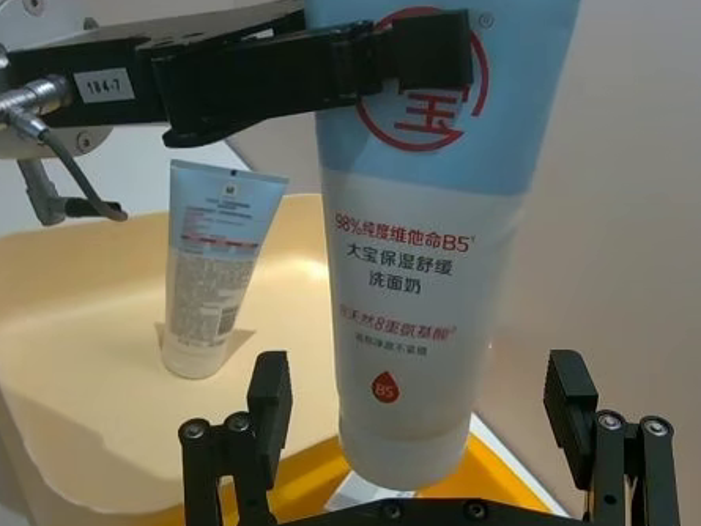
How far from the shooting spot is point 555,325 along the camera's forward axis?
47.4 cm

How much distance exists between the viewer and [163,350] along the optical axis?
48.7 cm

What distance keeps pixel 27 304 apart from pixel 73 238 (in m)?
0.061

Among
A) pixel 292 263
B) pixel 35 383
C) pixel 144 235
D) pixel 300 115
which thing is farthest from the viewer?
pixel 300 115

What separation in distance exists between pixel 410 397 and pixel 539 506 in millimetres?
253

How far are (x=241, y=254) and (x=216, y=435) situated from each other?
0.963 ft

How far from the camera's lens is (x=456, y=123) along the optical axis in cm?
14.6

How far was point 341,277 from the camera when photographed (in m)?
0.182

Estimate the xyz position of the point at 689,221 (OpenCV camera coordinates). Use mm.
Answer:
(216, -27, 382)

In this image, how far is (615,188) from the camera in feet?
1.374

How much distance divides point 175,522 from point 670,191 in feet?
1.153

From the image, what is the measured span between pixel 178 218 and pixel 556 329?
29.1cm

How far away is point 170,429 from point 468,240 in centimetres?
34.7

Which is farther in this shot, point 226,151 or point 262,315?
point 226,151

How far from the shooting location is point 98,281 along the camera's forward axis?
0.514 metres

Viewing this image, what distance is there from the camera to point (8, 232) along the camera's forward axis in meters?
0.568

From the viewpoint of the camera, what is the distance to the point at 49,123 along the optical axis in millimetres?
199

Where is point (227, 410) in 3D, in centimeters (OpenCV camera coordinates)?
(-9.2, 11.0, 47.2)

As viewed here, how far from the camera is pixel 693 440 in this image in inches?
15.80

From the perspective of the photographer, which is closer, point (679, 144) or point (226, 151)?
point (679, 144)

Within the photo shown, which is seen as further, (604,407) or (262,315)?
(262,315)

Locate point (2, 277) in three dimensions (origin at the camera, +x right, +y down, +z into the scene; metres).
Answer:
(-0.249, 0.011, 0.454)

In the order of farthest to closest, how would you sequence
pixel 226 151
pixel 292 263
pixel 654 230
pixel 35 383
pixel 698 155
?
pixel 226 151 → pixel 292 263 → pixel 35 383 → pixel 654 230 → pixel 698 155
